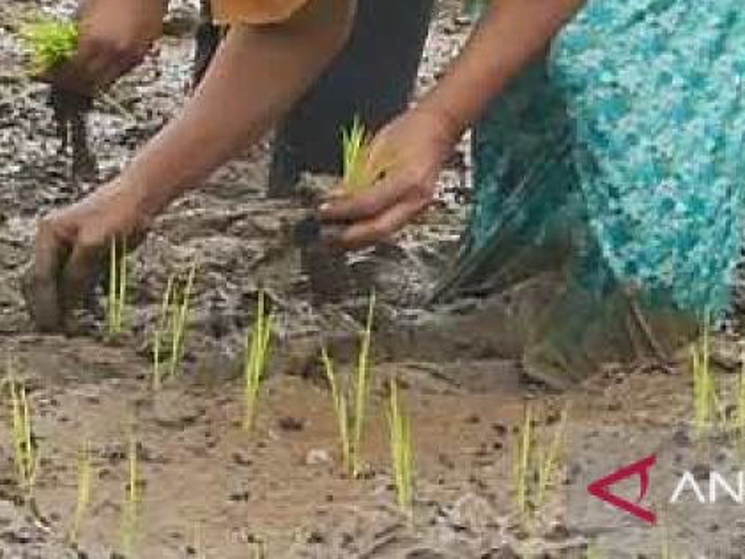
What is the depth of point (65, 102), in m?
9.88
